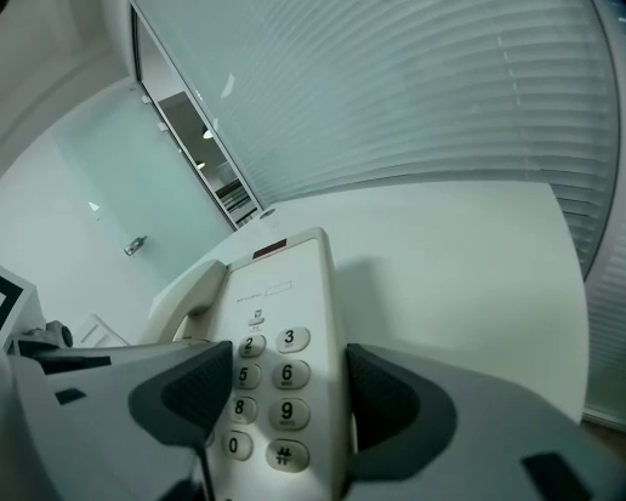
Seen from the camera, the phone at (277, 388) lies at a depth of 8.0 centimeters.
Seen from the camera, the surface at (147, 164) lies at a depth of 104.8 centimeters.
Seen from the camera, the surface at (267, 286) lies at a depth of 12.1 centimeters.
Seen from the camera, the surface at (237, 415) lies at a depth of 7.3 centimeters.
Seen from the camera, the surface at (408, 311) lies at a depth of 14.5 centimeters.
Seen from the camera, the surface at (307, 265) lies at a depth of 12.2 centimeters.
